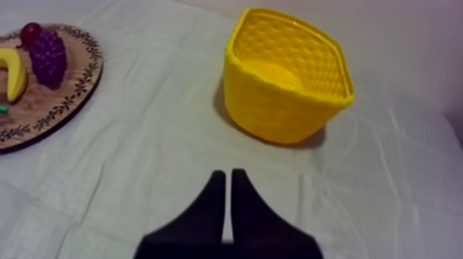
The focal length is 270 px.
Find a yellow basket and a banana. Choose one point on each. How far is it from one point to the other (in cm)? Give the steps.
Yellow basket: at (285, 100), depth ~ 30.4 cm
Banana: at (12, 63), depth ~ 28.9 cm
Difference in the image plane ~ 40.3 cm
Depth difference = 30.4 - 28.9 = 1.5 cm
Distance = sqrt(difference in the image plane**2 + depth difference**2) = sqrt(40.3**2 + 1.5**2) = 40.3 cm
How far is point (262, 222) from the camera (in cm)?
8.2
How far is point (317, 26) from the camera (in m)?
0.60
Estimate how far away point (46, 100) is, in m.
0.31
